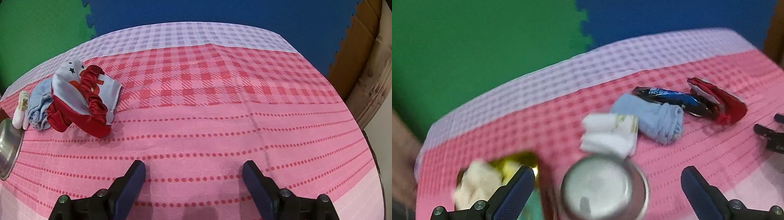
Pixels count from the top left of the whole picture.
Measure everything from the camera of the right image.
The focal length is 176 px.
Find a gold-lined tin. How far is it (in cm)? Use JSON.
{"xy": [542, 196], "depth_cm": 19.2}
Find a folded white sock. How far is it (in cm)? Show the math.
Position in the image: (609, 136)
Edge pixels: (583, 133), (637, 137)
Size in the image = √((637 − 583)² + (137 − 133)²) = 54 px
Real size ≈ 7.7 cm
Distance from the camera = focal length × real size / size in the image = 176 × 7.7 / 54 = 25.1 cm
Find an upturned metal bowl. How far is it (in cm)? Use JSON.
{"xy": [605, 198], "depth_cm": 18.3}
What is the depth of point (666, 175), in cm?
23.3
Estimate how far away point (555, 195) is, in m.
0.230
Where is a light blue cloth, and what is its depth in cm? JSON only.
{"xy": [654, 120], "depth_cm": 25.0}
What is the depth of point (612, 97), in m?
0.340
